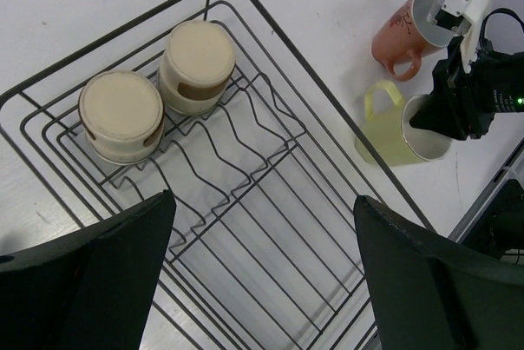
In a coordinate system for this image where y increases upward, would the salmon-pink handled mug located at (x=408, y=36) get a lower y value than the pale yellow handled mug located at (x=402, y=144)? no
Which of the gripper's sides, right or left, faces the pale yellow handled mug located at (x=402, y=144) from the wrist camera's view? right
